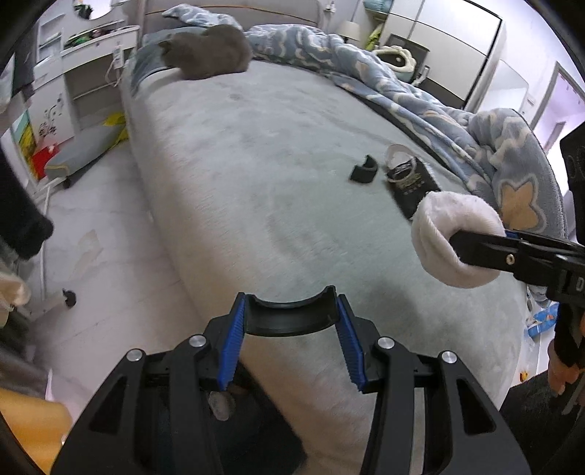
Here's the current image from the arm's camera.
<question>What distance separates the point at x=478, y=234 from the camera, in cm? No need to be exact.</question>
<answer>approx. 9 centimeters</answer>
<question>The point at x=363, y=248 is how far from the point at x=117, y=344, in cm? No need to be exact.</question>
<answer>approx. 62 centimeters</answer>
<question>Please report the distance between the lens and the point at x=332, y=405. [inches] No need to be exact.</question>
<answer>approx. 5 inches</answer>
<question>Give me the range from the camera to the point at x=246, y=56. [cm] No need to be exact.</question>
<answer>approx. 51 centimeters</answer>
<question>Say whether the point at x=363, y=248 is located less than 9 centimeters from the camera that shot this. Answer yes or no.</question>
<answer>no</answer>
